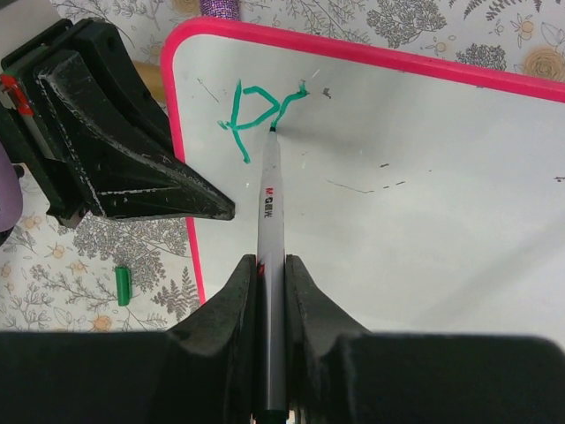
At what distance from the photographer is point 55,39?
0.622 feet

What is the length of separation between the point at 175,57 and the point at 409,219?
0.147 meters

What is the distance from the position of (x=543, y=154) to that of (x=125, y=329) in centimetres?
40.3

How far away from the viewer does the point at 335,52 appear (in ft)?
0.518

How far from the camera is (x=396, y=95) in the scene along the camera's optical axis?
0.541 feet

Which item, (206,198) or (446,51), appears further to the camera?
(446,51)

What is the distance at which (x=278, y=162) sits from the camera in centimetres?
16.8

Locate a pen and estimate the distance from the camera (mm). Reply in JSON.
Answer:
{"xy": [269, 203], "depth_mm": 149}

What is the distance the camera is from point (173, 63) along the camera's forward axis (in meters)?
0.176

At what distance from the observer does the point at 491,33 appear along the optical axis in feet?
1.225

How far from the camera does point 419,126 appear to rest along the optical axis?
17.2 centimetres

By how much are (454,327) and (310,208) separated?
0.149m

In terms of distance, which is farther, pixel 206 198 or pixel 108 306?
pixel 108 306

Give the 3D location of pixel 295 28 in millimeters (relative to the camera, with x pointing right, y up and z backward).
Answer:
(13, 187, -390)

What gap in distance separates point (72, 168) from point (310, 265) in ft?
0.523

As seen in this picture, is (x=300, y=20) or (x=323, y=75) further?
(x=300, y=20)

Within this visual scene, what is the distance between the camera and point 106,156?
0.213m

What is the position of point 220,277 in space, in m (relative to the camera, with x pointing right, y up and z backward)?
(-0.051, -0.053, -0.307)
